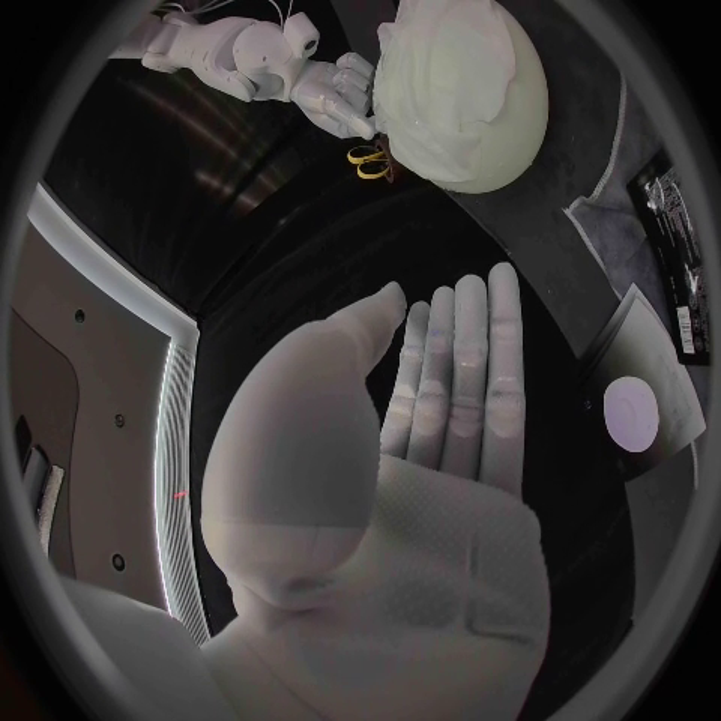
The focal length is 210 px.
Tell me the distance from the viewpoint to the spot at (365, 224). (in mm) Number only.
885
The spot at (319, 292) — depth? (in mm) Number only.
874
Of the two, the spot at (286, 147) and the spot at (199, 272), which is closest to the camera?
spot at (286, 147)
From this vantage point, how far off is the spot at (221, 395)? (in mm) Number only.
968
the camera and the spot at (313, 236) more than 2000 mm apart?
No.
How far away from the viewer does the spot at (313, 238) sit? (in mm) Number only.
1003
